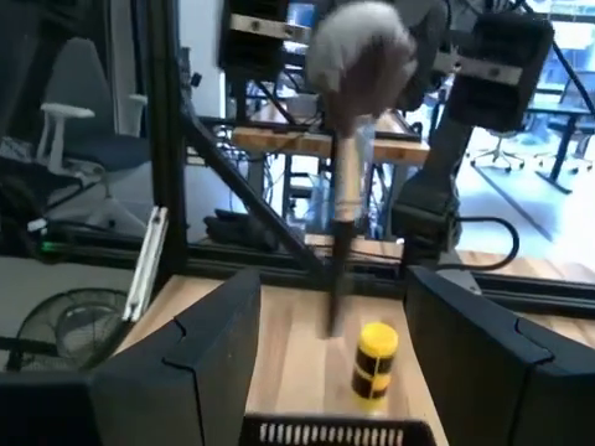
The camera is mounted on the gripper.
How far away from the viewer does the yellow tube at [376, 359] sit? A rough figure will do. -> 0.3 meters
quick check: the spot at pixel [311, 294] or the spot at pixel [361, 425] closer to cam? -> The spot at pixel [361, 425]
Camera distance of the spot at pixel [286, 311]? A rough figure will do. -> 0.5 meters
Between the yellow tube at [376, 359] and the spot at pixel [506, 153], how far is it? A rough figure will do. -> 4.6 meters
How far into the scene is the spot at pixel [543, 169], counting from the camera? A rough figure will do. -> 4.2 meters
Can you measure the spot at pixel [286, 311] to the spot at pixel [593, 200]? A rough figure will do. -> 4.2 meters
